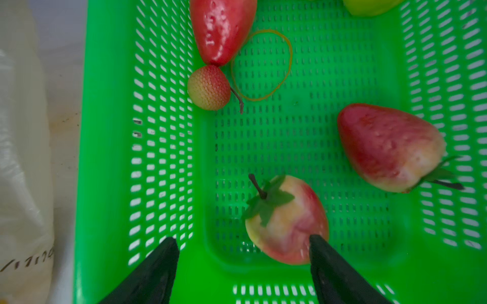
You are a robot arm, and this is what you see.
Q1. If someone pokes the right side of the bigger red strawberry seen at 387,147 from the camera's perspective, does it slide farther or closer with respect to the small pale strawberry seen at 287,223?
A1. Closer

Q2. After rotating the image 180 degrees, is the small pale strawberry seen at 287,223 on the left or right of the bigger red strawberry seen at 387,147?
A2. Right

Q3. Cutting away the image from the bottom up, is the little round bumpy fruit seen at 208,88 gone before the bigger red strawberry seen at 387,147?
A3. No

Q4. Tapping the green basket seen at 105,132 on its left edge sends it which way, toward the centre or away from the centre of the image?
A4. Toward the centre

